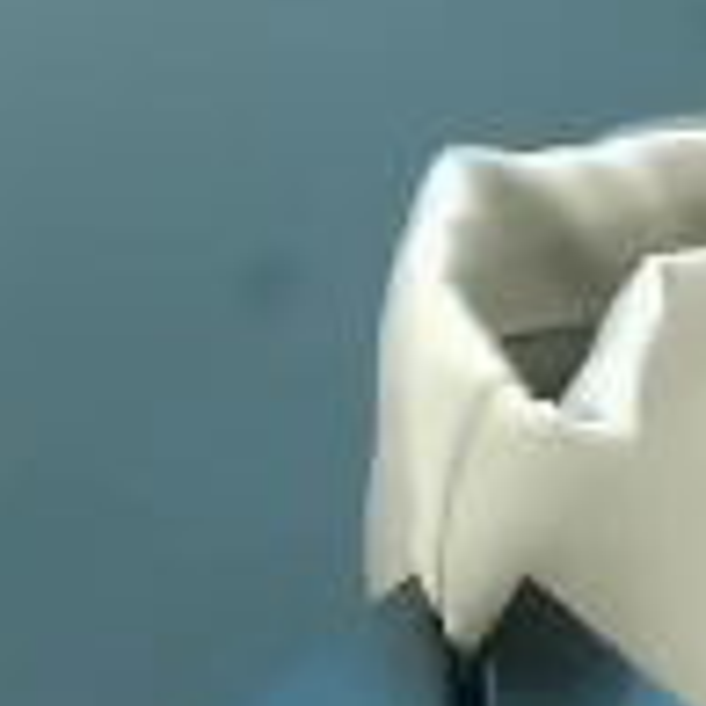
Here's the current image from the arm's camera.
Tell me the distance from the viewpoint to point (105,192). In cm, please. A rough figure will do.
43 cm
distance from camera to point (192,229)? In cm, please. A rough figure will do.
42 cm
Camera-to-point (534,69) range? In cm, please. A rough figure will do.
41 cm
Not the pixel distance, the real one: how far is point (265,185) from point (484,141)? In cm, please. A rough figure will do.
5 cm
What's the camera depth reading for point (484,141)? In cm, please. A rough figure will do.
41 cm
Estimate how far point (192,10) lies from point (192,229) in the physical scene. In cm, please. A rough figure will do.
6 cm
